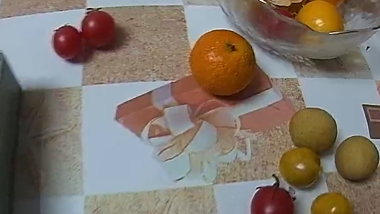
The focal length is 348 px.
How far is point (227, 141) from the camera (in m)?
0.189
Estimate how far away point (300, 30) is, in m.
0.175
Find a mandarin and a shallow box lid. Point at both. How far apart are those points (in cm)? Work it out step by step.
Mandarin: at (222, 62), depth: about 17.6 cm
Shallow box lid: at (9, 105), depth: about 16.4 cm
Gap in the image plane: about 11.3 cm
Depth gap = 17.6 - 16.4 = 1.2 cm
Straight-line distance = sqrt(gap in the image plane^2 + depth gap^2) = sqrt(11.3^2 + 1.2^2) = 11.4 cm
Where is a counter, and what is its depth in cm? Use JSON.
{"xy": [133, 4], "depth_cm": 21.9}
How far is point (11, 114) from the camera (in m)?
0.165
